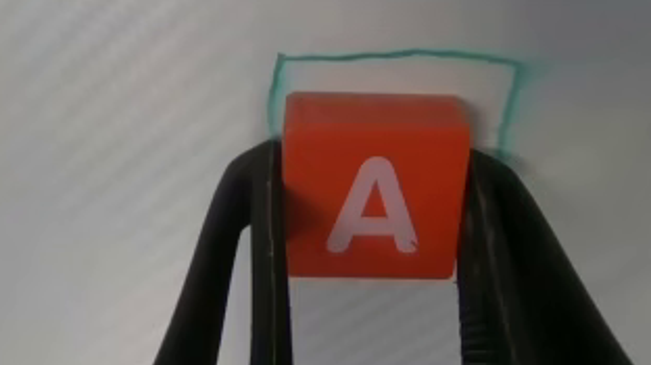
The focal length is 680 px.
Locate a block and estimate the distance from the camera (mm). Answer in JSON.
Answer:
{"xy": [370, 182], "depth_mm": 111}

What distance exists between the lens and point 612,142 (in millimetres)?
121

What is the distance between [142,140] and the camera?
122 millimetres

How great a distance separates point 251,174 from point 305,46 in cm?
2.3

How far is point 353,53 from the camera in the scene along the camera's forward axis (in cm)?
11.4

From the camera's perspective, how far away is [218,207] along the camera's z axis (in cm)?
10.9

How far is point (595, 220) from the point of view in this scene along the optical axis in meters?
0.128

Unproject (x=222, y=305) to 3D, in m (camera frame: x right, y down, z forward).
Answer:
(-0.015, 0.017, 0.094)

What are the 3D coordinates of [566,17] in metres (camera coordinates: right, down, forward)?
(0.039, -0.027, 0.111)

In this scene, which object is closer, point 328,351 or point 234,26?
point 234,26

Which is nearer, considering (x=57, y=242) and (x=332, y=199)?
(x=332, y=199)

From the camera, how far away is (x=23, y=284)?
0.137 meters

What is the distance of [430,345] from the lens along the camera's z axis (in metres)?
0.142

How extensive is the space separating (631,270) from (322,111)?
7.0cm

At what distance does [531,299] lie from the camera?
0.314 feet

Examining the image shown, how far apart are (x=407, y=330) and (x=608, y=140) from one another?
0.054 meters

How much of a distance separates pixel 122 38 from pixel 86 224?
39mm
